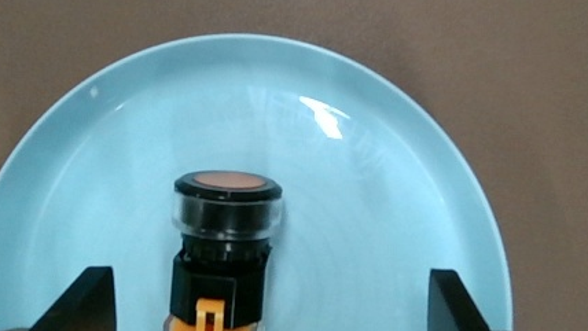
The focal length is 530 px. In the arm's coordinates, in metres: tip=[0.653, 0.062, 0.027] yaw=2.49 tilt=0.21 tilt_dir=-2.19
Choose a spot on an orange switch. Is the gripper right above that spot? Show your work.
Orange switch: at (220, 283)
Going straight down, the gripper lands at: (277, 277)
Offset right in the picture ≈ -0.015 m
Offset up in the picture ≈ 0.006 m
Picture right, in the arm's axes = (cos(yaw), sin(yaw)) = (cos(2.49), sin(2.49)) = (-0.795, 0.606)
Picture up, in the arm's axes = (-sin(yaw), cos(yaw)) = (-0.606, -0.795)
Move = offset right * picture right + offset up * picture up = -0.015 * (-0.795, 0.606) + 0.006 * (-0.606, -0.795) = (0.008, -0.014) m
Target = tip + move = (0.653, 0.062) + (0.008, -0.014) = (0.661, 0.048) m
Length of the move = sqrt(0.008^2 + (-0.014)^2) = 0.016 m
Lined up (within 0.02 m)? 0.016 < 0.02, so yes
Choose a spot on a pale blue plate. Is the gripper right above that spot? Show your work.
Pale blue plate: at (110, 175)
Going straight down, the gripper lands at: (277, 277)
Offset right in the picture ≈ -0.062 m
Offset up in the picture ≈ 0.038 m
Picture right, in the arm's axes = (cos(yaw), sin(yaw)) = (cos(2.49), sin(2.49)) = (-0.795, 0.606)
Picture up, in the arm's axes = (-sin(yaw), cos(yaw)) = (-0.606, -0.795)
Move = offset right * picture right + offset up * picture up = -0.062 * (-0.795, 0.606) + 0.038 * (-0.606, -0.795) = (0.026, -0.068) m
Target = tip + move = (0.653, 0.062) + (0.026, -0.068) = (0.679, -0.006) m
Length of the move = sqrt(0.026^2 + (-0.068)^2) = 0.073 m
Lined up (within 0.02 m)? 0.073 >= 0.02, so no
